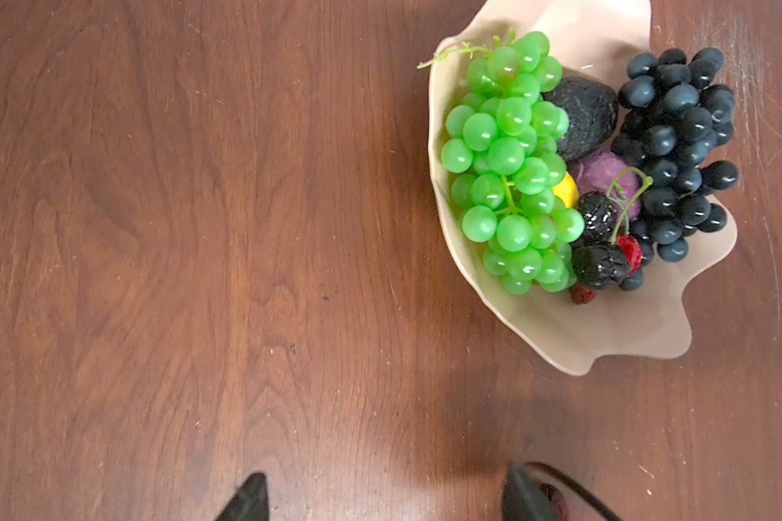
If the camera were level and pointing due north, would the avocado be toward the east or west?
east

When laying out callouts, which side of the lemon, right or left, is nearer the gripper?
left

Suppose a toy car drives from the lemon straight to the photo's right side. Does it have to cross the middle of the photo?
no

